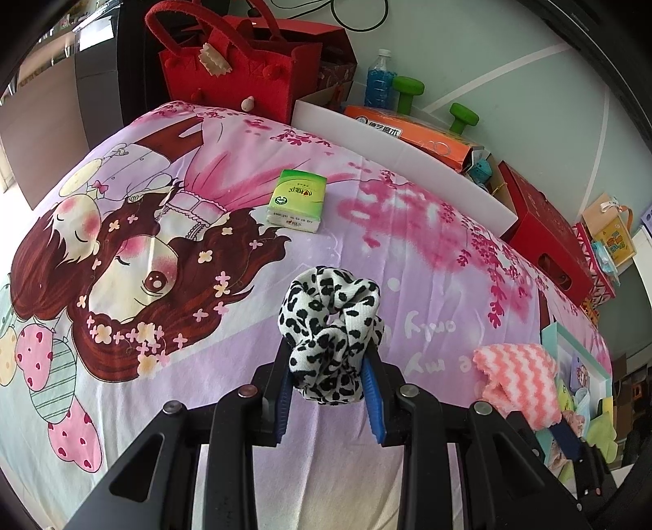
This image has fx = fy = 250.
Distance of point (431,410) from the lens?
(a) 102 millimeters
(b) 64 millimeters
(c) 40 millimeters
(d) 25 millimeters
(b)
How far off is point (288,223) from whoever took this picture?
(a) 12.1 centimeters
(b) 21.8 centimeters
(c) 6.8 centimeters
(b)
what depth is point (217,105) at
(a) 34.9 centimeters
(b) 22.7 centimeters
(a)
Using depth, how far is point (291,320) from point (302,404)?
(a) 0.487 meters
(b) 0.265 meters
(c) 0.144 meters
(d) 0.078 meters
(d)
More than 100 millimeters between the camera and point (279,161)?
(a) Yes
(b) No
(a)
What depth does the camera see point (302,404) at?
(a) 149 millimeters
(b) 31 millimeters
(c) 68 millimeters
(a)
